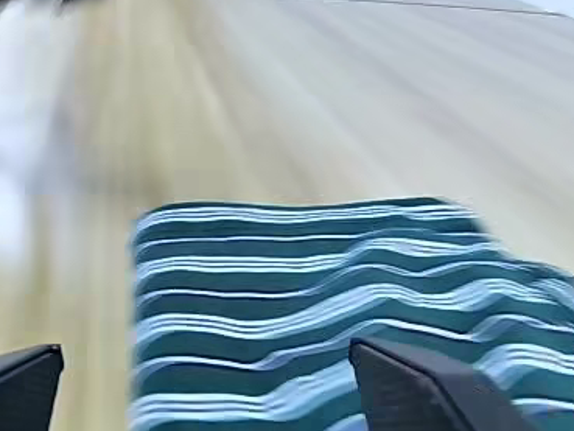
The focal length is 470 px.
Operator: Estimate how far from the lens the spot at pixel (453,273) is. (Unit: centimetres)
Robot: 22.5 centimetres
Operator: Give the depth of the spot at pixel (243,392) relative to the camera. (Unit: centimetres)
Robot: 15.8 centimetres
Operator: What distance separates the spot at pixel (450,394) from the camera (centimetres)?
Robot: 6.7 centimetres
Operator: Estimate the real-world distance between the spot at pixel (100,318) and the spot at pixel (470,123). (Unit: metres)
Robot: 0.343 metres
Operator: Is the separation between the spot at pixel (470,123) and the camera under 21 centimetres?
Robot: No
